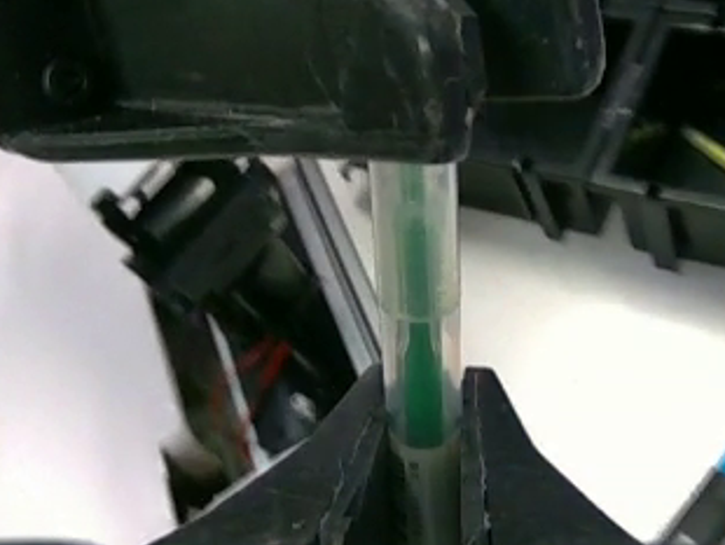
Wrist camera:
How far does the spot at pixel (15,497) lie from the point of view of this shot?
approximately 60.2cm
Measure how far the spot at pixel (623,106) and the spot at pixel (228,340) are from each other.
approximately 28.2cm
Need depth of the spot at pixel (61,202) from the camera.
approximately 72.4cm
